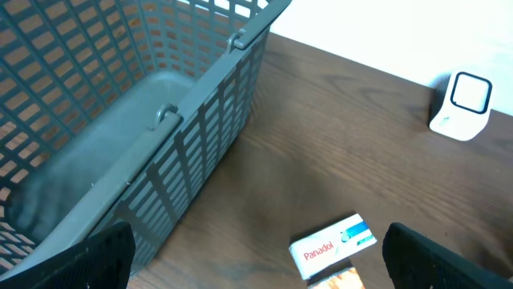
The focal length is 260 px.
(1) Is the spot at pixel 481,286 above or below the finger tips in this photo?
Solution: below
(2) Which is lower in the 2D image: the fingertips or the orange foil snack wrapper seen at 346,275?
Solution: the orange foil snack wrapper seen at 346,275
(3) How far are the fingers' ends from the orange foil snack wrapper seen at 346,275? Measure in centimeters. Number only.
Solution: 34.1
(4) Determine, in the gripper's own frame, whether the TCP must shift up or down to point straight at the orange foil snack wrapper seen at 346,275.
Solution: down
